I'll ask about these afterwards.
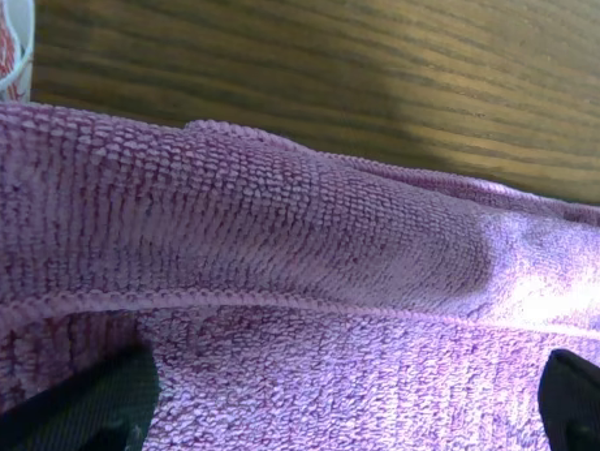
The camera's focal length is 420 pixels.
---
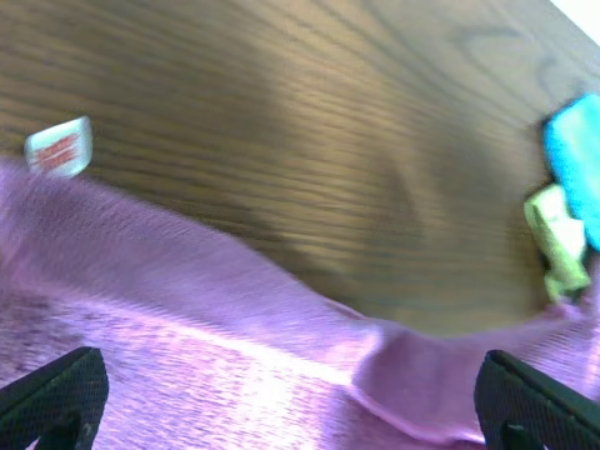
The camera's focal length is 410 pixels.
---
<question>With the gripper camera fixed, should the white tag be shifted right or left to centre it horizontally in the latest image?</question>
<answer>Right.</answer>
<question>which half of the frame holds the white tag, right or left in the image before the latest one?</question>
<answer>Left.</answer>
